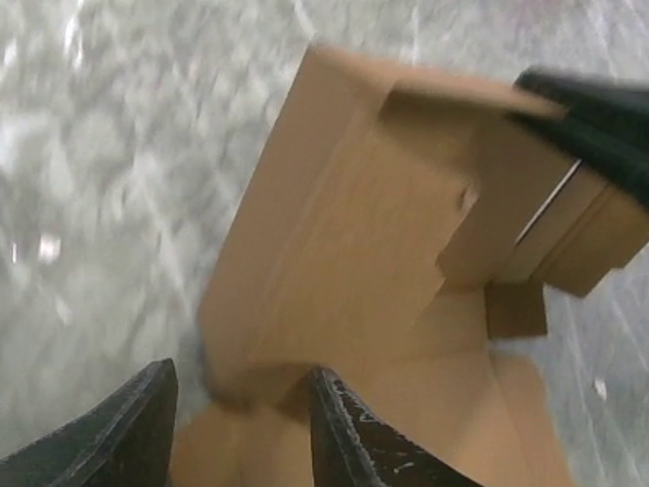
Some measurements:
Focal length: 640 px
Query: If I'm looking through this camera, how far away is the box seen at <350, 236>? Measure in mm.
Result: 139 millimetres
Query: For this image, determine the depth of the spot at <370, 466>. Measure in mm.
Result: 85 millimetres
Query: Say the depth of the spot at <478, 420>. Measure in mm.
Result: 237 millimetres
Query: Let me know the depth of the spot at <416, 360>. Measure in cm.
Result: 23.2 centimetres
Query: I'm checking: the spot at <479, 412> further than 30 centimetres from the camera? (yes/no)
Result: No
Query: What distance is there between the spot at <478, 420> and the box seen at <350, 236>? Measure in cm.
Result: 13.0 centimetres
